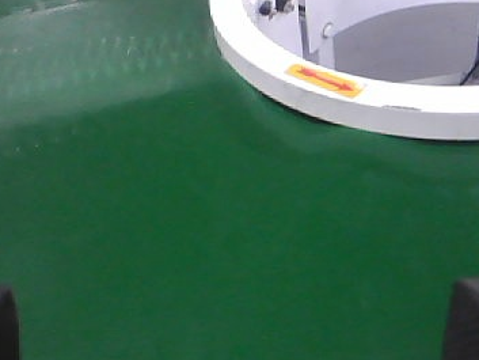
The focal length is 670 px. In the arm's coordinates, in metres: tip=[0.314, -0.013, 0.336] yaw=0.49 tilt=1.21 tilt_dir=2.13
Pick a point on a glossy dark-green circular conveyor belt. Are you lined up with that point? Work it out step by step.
Glossy dark-green circular conveyor belt: pixel (231, 266)
Spot straight below the gripper: below the image
Gap right in the image: about -0.052 m
Gap up in the image: about 0.268 m
Image right, in the arm's axes = (cos(yaw), sin(yaw)) = (cos(0.49), sin(0.49)) = (0.882, 0.471)
Image up, in the arm's axes = (-sin(yaw), cos(yaw)) = (-0.471, 0.882)
Move = gap right * image right + gap up * image up = -0.052 * (0.882, 0.471) + 0.268 * (-0.471, 0.882) = (-0.172, 0.212) m
Goal = tip + move = (0.314, -0.013) + (-0.172, 0.212) = (0.142, 0.199) m
Length of the move = sqrt((-0.172)^2 + 0.212^2) = 0.273 m
Lined up (within 0.02 m)? 0.273 >= 0.02, so no
